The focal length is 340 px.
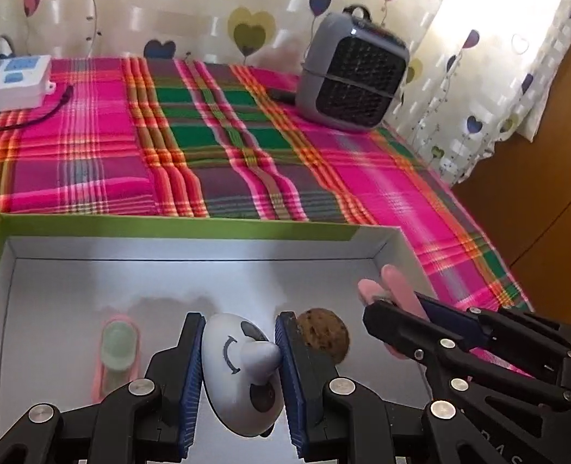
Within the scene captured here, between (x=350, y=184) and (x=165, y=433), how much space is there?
277 millimetres

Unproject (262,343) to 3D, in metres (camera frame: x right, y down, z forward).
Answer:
(-0.007, 0.035, 0.101)

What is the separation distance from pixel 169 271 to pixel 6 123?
0.203 metres

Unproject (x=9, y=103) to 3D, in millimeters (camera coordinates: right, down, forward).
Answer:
(-236, -116, 202)

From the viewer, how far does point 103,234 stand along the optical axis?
0.146 m

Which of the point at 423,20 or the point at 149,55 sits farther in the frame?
the point at 423,20

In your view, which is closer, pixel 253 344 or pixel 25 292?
pixel 253 344

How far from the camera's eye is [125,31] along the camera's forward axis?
331mm

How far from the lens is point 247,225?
0.573 ft

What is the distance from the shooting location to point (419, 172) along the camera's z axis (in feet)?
1.311

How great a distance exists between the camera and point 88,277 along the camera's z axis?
0.495 ft

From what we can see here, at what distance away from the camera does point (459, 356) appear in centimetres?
11.4

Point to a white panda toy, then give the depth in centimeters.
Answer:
[234, 373], 9.6 centimeters

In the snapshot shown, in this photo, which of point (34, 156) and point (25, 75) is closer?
point (34, 156)

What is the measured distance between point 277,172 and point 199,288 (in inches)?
5.38

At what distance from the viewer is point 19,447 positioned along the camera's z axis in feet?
0.142

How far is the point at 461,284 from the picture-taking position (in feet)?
0.912

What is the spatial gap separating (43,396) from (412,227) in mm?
309
